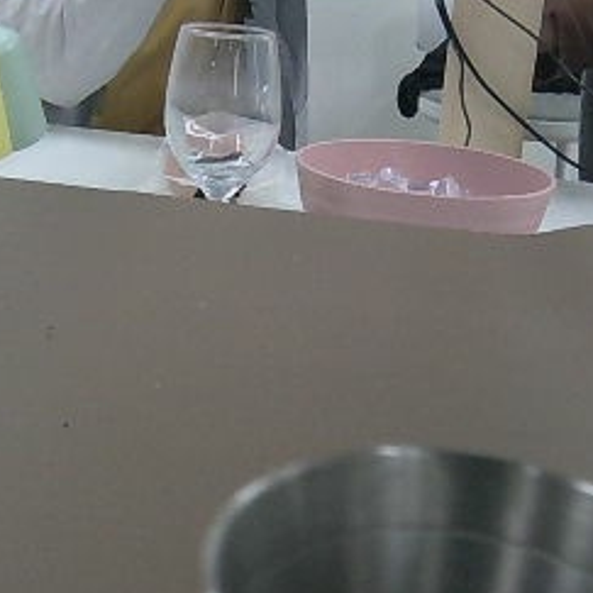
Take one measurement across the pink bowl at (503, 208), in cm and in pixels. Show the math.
Physical size ≈ 17.9 cm
Opposite edges: (299, 170), (549, 196)
Apparent size = √((549 - 299)² + (196 - 170)²) = 251 px
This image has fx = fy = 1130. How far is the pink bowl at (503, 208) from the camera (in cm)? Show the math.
Distance = focal length · physical size / apparent size = 1130 · 17.9 / 251 = 80.6 cm
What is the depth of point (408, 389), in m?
0.436
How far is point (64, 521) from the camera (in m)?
0.323
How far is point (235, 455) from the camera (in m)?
0.371
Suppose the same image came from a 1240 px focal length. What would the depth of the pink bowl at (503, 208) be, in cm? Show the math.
Distance = focal length · physical size / apparent size = 1240 · 17.9 / 251 = 88.4 cm
